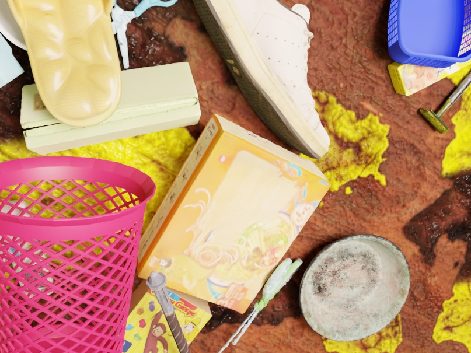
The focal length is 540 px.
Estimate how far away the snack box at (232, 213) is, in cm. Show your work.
Endpoints: (274, 143), (187, 294)
True size ≈ 20.4 cm
Size in pixels = √((274 - 187)² + (294 - 143)²) = 174 px
Depth = focal length · true size / size in pixels = 540 · 20.4 / 174 = 63.3 cm
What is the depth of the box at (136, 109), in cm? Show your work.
Endpoints: (20, 122), (197, 90)
True size ≈ 19.5 cm
Size in pixels = √((197 - 20)² + (122 - 90)²) = 180 px
Depth = focal length · true size / size in pixels = 540 · 19.5 / 180 = 58.5 cm
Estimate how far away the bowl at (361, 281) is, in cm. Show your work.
Endpoints: (300, 286), (410, 286)
True size ≈ 14.9 cm
Size in pixels = 410 - 300 = 110 px
Depth = focal length · true size / size in pixels = 540 · 14.9 / 110 = 73.1 cm
